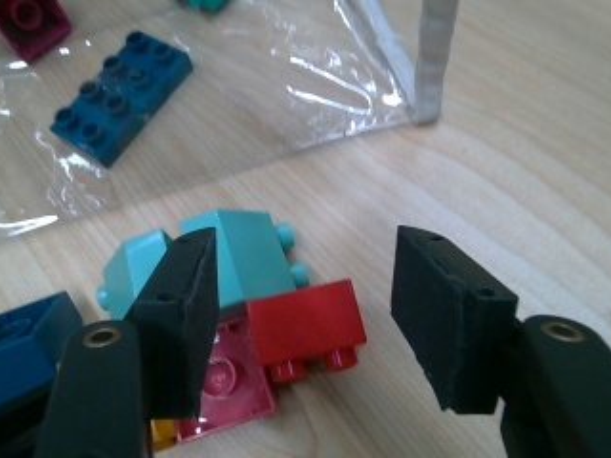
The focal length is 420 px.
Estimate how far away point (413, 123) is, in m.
0.17
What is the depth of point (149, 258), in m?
0.13
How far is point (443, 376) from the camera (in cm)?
7.6
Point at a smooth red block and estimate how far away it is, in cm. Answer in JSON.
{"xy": [304, 321], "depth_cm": 11.8}
